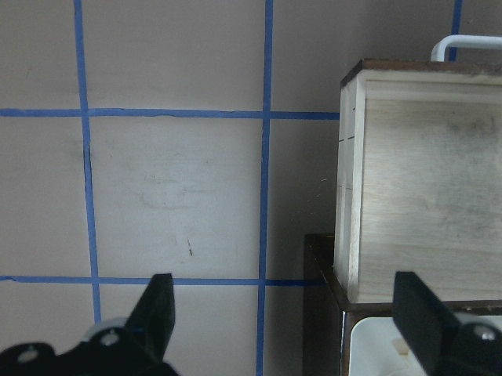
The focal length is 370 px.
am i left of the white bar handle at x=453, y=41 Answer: yes
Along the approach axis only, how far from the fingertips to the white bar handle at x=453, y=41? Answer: about 21.9 cm
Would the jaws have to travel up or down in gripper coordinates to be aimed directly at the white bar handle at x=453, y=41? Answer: up
